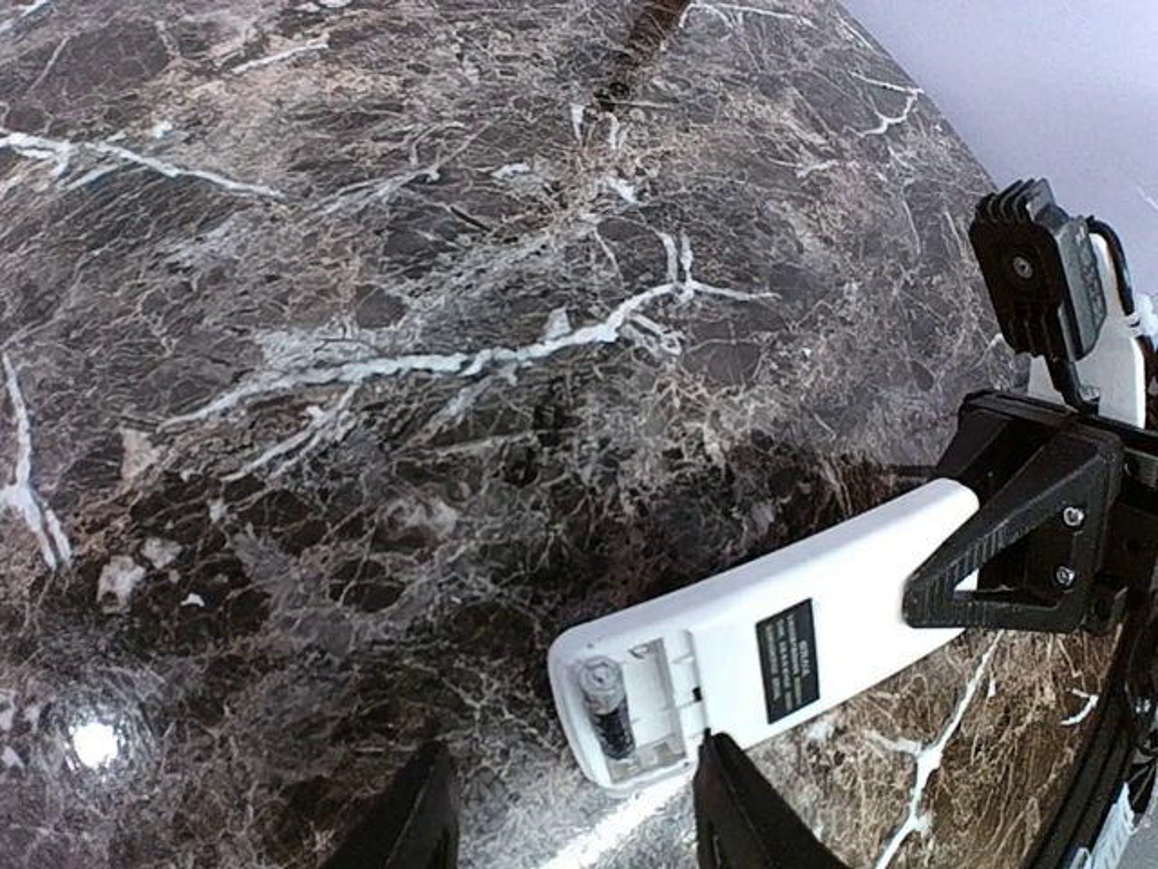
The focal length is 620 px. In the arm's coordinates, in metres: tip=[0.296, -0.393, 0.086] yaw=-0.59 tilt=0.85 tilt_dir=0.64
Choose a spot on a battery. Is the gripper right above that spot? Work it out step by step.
Battery: pixel (601, 678)
Going straight down, the gripper lands at: (482, 728)
Gap right in the picture: about 0.019 m
Gap up in the picture: about 0.015 m
Picture right, in the arm's axes = (cos(yaw), sin(yaw)) = (cos(-0.59), sin(-0.59)) = (0.831, -0.556)
Picture up, in the arm's axes = (-sin(yaw), cos(yaw)) = (0.556, 0.831)
Move = gap right * picture right + gap up * picture up = 0.019 * (0.831, -0.556) + 0.015 * (0.556, 0.831) = (0.024, 0.002) m
Goal = tip + move = (0.296, -0.393) + (0.024, 0.002) = (0.320, -0.391) m
Distance to move = sqrt(0.024^2 + 0.002^2) = 0.024 m
Lined up (within 0.02 m)? 0.024 >= 0.02, so no
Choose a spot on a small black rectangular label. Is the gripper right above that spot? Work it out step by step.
Small black rectangular label: pixel (786, 638)
Going straight down, the gripper lands at: (482, 728)
Gap right in the picture: about 0.067 m
Gap up in the picture: about 0.022 m
Picture right, in the arm's axes = (cos(yaw), sin(yaw)) = (cos(-0.59), sin(-0.59)) = (0.831, -0.556)
Picture up, in the arm's axes = (-sin(yaw), cos(yaw)) = (0.556, 0.831)
Move = gap right * picture right + gap up * picture up = 0.067 * (0.831, -0.556) + 0.022 * (0.556, 0.831) = (0.068, -0.019) m
Goal = tip + move = (0.296, -0.393) + (0.068, -0.019) = (0.364, -0.412) m
Distance to move = sqrt(0.068^2 + (-0.019)^2) = 0.071 m
Lined up (within 0.02 m)? 0.071 >= 0.02, so no
